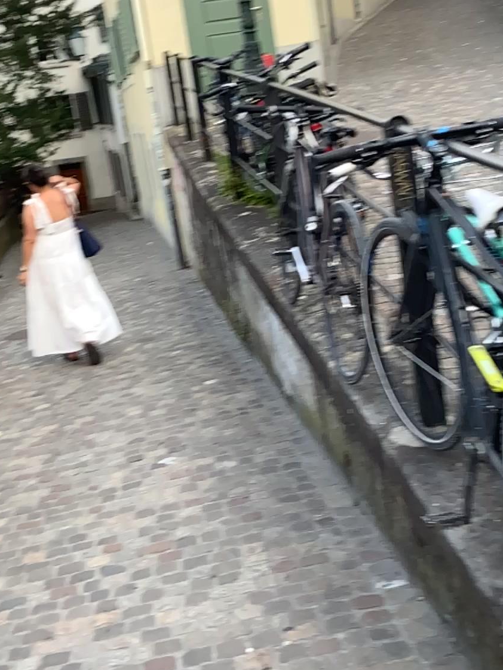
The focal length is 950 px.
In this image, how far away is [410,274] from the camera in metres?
2.66

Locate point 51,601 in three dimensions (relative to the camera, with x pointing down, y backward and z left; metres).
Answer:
(0.94, -3.52, 0.71)

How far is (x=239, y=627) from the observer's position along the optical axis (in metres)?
3.07

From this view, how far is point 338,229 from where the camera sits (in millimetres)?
3394

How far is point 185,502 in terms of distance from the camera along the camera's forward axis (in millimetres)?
4230

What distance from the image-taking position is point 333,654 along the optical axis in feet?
9.26

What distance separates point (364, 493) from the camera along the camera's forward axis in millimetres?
3926

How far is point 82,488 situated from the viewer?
4635 millimetres

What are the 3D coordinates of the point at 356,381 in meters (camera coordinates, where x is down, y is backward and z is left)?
(0.17, -3.47, -0.38)

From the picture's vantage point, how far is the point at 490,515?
245 cm

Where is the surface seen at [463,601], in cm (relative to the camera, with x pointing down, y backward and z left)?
(67, -245, -53)

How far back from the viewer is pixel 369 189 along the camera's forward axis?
2892 millimetres
